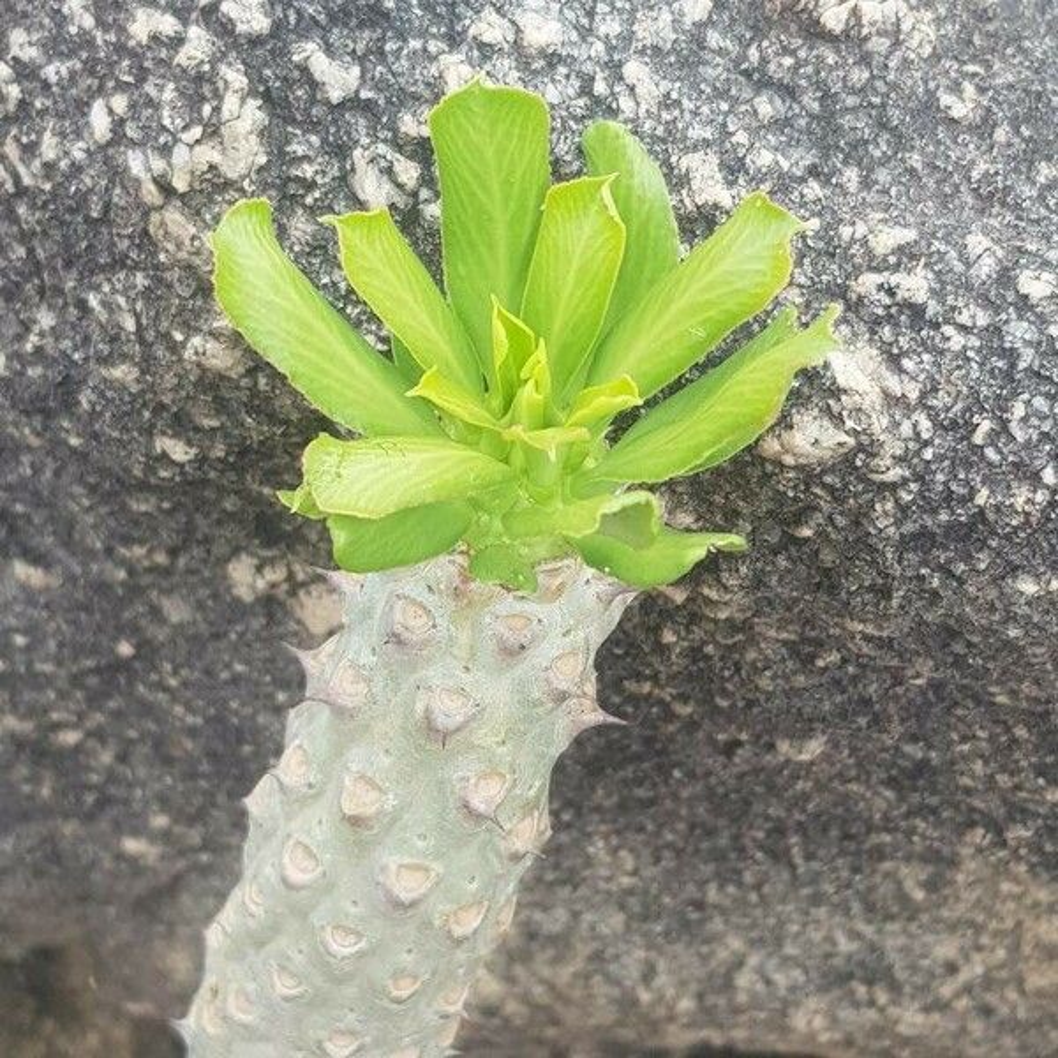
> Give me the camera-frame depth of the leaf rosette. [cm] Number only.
35.4
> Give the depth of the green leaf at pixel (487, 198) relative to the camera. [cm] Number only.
36.2
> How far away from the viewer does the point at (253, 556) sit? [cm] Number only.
47.9
